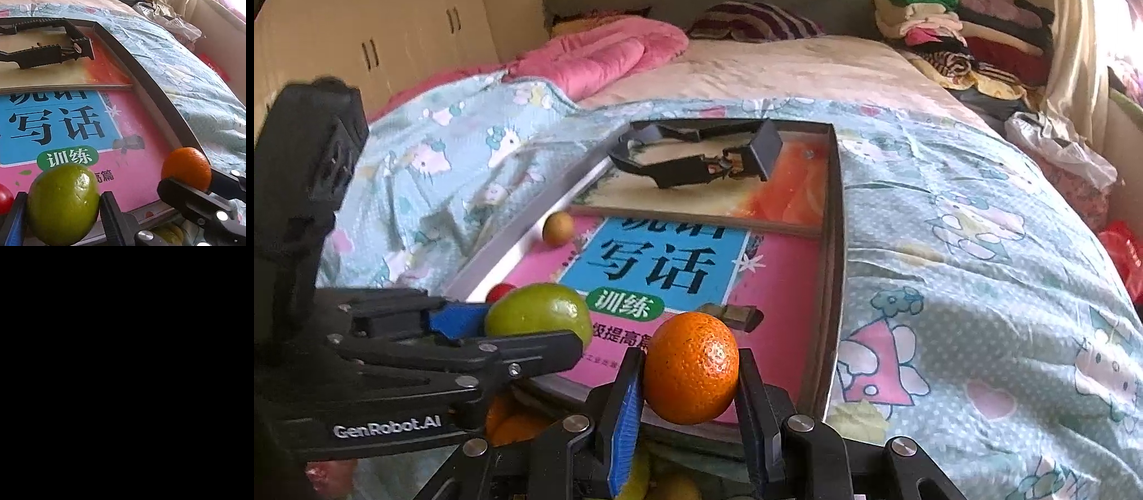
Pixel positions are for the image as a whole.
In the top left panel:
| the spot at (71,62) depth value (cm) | 23.4 |
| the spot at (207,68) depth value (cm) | 47.5 |
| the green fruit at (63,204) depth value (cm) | 9.0 |
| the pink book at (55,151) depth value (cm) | 15.6 |
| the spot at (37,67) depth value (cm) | 20.7 |
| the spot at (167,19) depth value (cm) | 138.5 |
